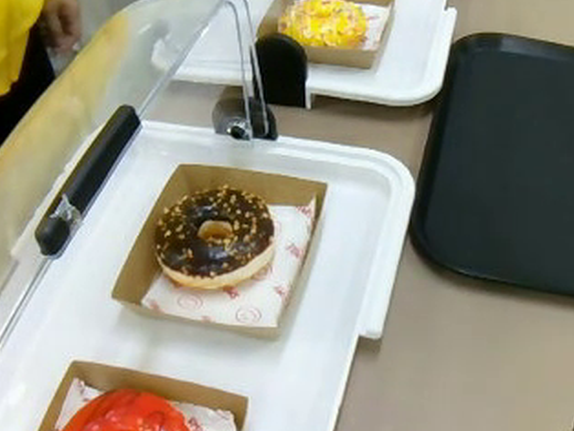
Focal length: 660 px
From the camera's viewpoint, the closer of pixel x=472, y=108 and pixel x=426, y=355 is pixel x=426, y=355.
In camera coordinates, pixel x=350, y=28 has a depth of 0.694 m.
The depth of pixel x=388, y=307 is 0.489 m.
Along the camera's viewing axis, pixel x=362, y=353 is 0.464 m out.
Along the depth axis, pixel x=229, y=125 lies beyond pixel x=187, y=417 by 0.145 m.
